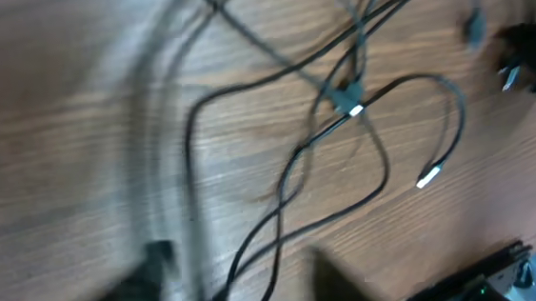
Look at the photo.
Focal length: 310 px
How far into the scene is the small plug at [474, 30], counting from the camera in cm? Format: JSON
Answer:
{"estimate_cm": 30.7}
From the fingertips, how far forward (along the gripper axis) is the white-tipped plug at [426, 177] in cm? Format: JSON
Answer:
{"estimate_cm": 23.8}
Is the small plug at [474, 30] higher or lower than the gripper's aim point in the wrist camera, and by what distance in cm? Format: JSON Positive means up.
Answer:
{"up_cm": 4.4}
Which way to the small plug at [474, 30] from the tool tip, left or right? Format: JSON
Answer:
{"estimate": "right"}
